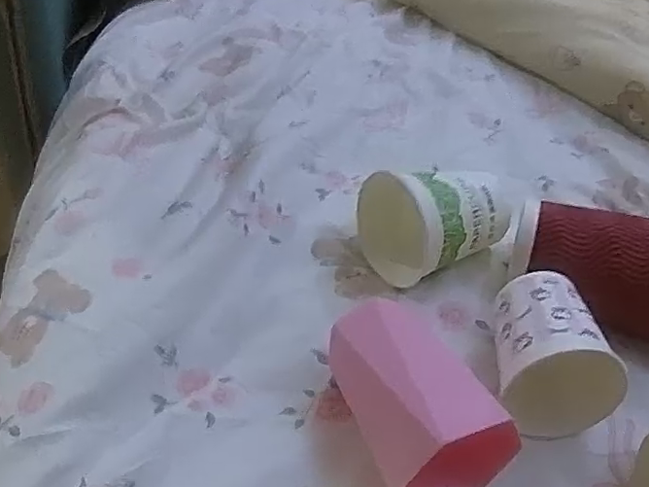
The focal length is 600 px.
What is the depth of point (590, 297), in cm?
35.1
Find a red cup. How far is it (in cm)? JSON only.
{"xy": [622, 285], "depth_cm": 34.4}
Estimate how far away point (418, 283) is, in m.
0.38
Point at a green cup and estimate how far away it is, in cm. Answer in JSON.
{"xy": [437, 228], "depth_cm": 34.5}
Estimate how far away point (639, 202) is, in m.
0.49
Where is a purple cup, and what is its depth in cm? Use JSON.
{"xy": [559, 350], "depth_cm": 28.1}
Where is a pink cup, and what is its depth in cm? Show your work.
Pixel: (418, 397)
Edge pixels: (364, 442), (464, 360)
Size in the image = √((464 - 364)² + (442 - 360)²) = 129 px
Actual size ≈ 5.9 cm
Distance = focal length · actual size / size in the image = 600 · 5.9 / 129 = 27.4 cm
